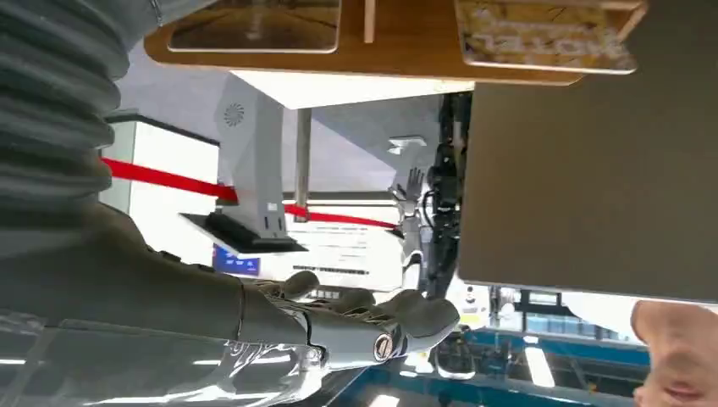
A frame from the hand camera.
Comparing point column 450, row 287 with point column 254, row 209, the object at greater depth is point column 450, row 287.
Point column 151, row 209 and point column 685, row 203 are 3.6 m apart.
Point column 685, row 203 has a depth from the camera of 0.2 m.
